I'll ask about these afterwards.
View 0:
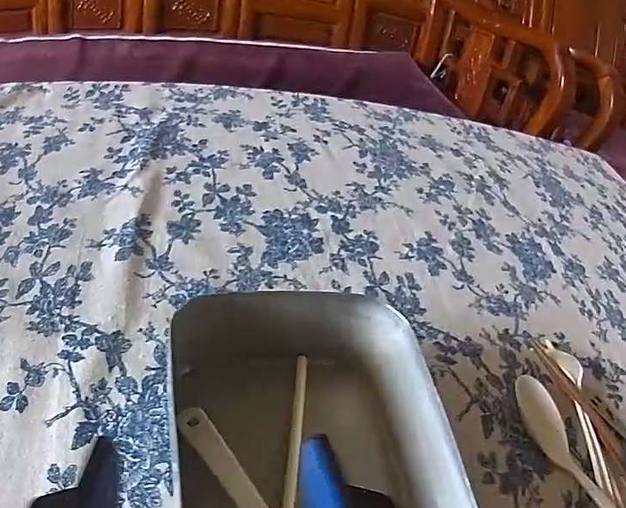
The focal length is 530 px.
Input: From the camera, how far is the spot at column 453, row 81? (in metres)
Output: around 1.106 m
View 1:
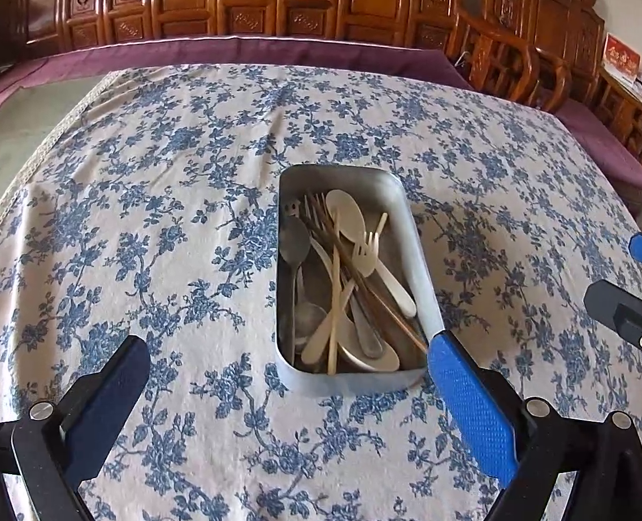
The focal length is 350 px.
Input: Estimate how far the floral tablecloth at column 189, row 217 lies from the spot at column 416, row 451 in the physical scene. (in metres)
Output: around 0.309 m
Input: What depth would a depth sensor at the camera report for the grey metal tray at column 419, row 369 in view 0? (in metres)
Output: around 0.249 m
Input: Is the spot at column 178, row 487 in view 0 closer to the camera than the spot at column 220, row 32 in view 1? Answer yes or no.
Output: yes
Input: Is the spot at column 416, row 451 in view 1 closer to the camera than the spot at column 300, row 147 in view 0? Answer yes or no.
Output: yes
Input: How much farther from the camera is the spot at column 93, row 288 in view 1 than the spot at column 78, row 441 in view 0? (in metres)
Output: 0.054 m
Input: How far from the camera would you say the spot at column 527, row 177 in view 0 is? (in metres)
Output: around 0.596 m
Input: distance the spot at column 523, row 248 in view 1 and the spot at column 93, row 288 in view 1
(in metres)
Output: around 0.477 m
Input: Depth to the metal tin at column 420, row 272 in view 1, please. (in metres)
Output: around 0.282 m
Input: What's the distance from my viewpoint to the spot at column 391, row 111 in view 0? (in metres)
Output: around 0.641 m
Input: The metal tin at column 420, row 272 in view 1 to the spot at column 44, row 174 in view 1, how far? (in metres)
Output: around 0.491 m
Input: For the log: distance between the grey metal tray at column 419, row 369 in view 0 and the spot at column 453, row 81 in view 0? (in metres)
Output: around 1.001 m
